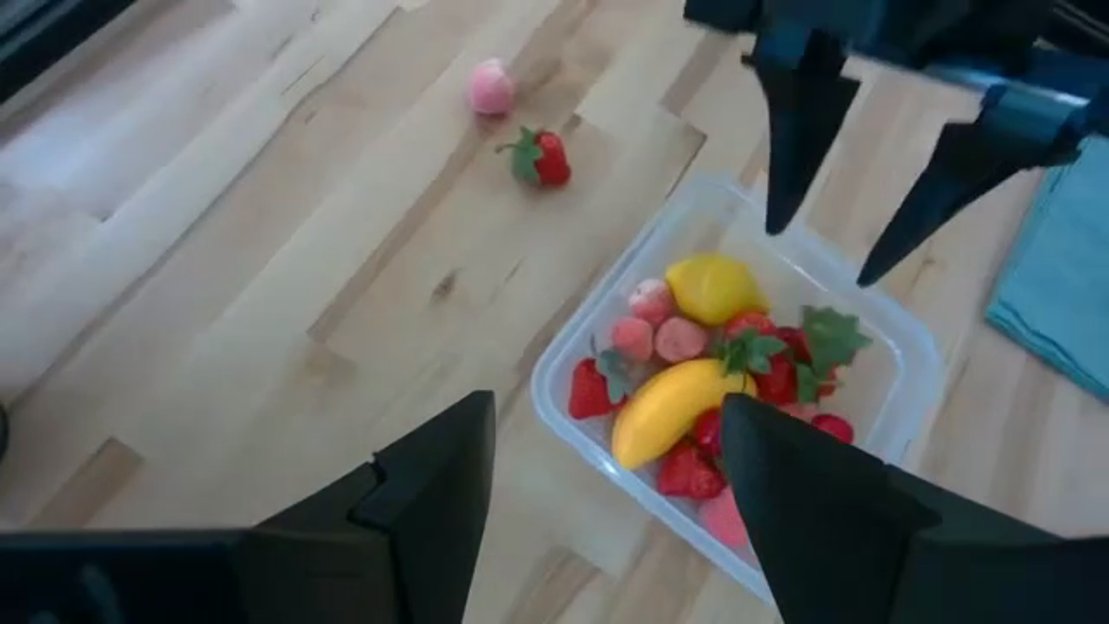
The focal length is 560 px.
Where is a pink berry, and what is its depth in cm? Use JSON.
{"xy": [683, 337], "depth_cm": 32.2}
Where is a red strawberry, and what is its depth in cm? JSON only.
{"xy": [690, 479], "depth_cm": 29.7}
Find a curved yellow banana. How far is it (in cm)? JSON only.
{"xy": [687, 389], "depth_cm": 30.3}
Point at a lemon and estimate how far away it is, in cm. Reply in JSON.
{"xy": [711, 279], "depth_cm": 32.2}
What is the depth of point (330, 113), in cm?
35.7
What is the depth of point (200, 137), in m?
0.339
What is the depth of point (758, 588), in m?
0.302
